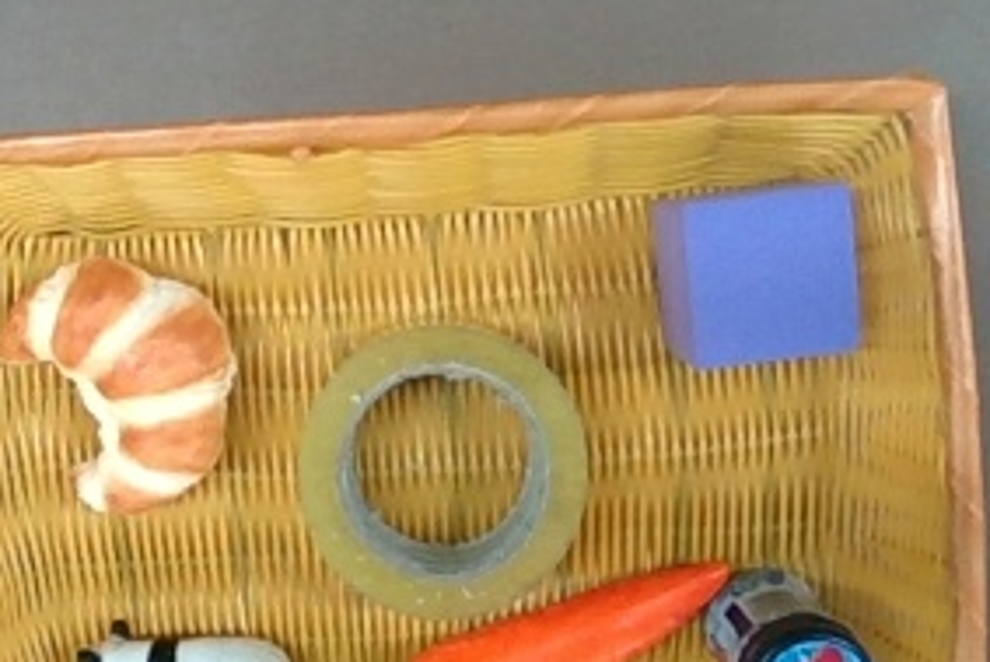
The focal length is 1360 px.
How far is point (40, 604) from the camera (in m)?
0.56
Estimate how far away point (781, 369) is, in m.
0.55
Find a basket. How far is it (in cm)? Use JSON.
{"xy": [334, 232], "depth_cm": 54.9}
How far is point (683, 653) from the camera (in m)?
0.56
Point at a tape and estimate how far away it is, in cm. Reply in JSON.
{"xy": [421, 576], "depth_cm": 52.9}
